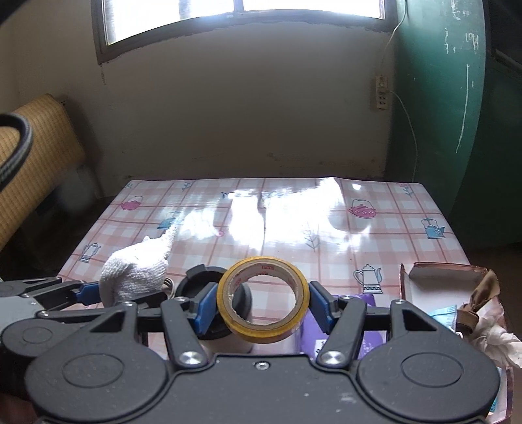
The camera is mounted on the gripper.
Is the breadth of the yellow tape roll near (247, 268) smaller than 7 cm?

Yes.

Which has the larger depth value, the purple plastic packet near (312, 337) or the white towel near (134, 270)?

The purple plastic packet is farther.

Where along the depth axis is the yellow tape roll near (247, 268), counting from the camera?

Roughly 14.2 cm.

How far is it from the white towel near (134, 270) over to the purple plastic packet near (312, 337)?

It's about 18.4 cm.

